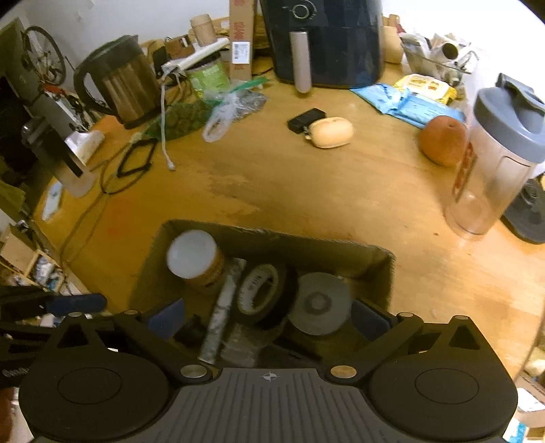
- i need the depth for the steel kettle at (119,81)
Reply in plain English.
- The camera depth at the steel kettle at (119,81) is 49.7 cm.
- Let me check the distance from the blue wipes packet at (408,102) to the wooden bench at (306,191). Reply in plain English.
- The Euclidean distance from the blue wipes packet at (408,102) to the wooden bench at (306,191) measures 27.8 cm.
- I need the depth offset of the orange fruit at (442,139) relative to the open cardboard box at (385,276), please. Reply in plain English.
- Subtracting the depth of the open cardboard box at (385,276) from that of the orange fruit at (442,139) gives 9.3 cm.
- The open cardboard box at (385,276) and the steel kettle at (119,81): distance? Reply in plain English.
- The actual distance between the open cardboard box at (385,276) and the steel kettle at (119,81) is close to 73.0 cm.
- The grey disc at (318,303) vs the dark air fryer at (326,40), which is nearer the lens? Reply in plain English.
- Of the grey disc at (318,303) and the dark air fryer at (326,40), the camera is closer to the grey disc.
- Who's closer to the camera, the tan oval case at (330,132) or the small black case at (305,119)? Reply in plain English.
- From the camera's viewpoint, the closer of the tan oval case at (330,132) and the small black case at (305,119) is the tan oval case.
